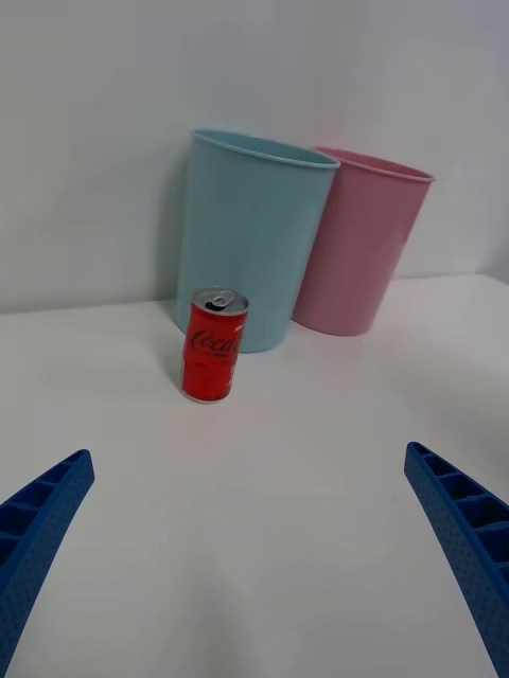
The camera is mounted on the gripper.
How distant is the light blue bin located at (250, 235) from the surface at (384, 325), in centimeters? 31.2
So how far is the small red aluminum can located at (212, 348) from the pink bin located at (361, 242), in centimeters? 25.7
How far away from the viewer does the pink bin located at (361, 242) sit, in centimeters? 51.6
Between the surface at (425, 535) and the light blue bin located at (250, 235), how much farther out is the latter, in centimeters? 11.7
Camera-to-small red aluminum can located at (212, 348) range, in centimeters? 37.3
Determine whether the surface at (384, 325) or the surface at (217, 510) is closer to the camera. surface at (217, 510)
depth of the surface at (374, 244)
In centimeters, please. 51.8
